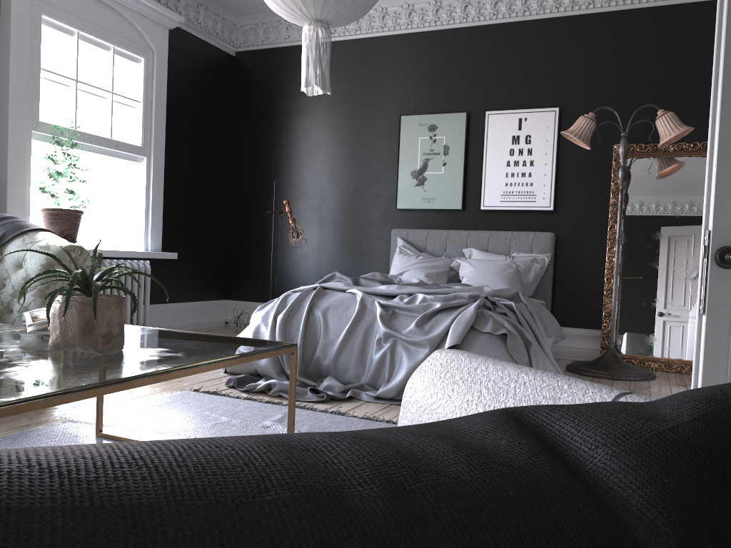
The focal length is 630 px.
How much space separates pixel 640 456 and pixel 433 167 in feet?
22.5

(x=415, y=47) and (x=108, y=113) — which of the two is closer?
(x=108, y=113)

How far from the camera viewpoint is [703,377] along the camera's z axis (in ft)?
7.24

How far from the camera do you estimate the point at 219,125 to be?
7920 mm

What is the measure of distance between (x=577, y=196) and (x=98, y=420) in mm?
5119

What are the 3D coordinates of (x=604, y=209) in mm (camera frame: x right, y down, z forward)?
(2408, -779, 6383)

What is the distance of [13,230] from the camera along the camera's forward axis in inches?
160

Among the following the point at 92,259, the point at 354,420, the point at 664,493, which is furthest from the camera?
the point at 354,420

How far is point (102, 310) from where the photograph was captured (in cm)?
211

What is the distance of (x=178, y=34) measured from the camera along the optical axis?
7.15 metres

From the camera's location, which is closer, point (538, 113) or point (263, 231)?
point (538, 113)

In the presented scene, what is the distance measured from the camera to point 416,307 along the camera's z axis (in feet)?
14.3

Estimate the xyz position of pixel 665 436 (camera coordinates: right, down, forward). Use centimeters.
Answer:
(18, 9, 38)

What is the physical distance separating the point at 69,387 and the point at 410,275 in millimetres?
4963

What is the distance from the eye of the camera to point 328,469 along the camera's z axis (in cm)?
32

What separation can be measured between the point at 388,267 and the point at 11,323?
13.9 ft

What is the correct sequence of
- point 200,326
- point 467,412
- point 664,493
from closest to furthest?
point 664,493, point 467,412, point 200,326

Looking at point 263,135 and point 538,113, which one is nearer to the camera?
point 538,113

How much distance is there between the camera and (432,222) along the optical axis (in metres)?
7.11

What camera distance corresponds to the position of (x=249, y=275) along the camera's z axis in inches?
319

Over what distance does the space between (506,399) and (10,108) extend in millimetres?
5643

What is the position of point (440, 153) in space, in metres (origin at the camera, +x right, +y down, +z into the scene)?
(0.83, -1.48, 7.01)

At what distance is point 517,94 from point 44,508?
277 inches
